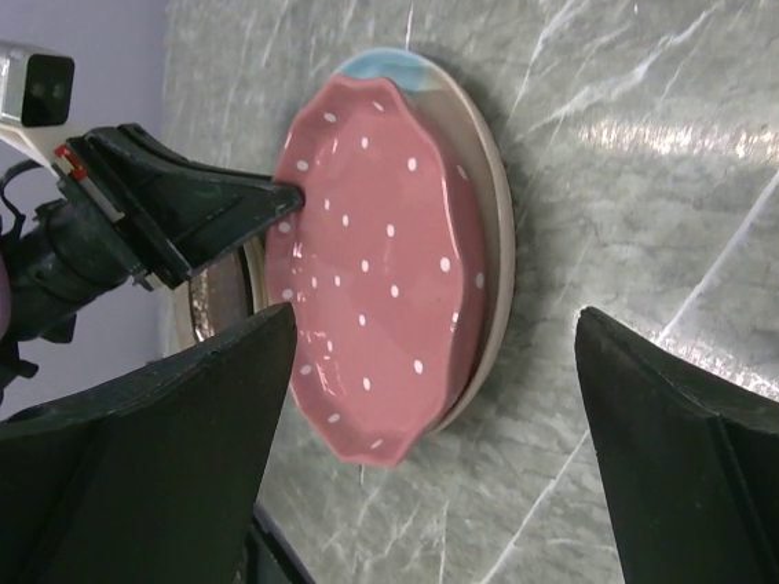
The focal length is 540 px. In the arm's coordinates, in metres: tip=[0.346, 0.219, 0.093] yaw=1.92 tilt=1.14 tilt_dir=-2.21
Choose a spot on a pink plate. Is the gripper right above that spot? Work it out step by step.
Pink plate: pixel (377, 266)
Going straight down, the gripper lands at: (603, 299)
Error right in the image ≈ -0.122 m
Error up in the image ≈ 0.008 m
Image right, in the arm's axes = (cos(yaw), sin(yaw)) = (cos(1.92), sin(1.92)) = (-0.342, 0.940)
Image up, in the arm's axes = (-sin(yaw), cos(yaw)) = (-0.940, -0.342)
Move = error right · image right + error up · image up = -0.122 · (-0.342, 0.940) + 0.008 · (-0.940, -0.342) = (0.034, -0.117) m
Target = tip + move = (0.346, 0.219) + (0.034, -0.117) = (0.380, 0.102) m
Distance to move = √(0.034² + (-0.117)²) = 0.122 m
Lined up (within 0.02 m)? 0.122 ≥ 0.02, so no
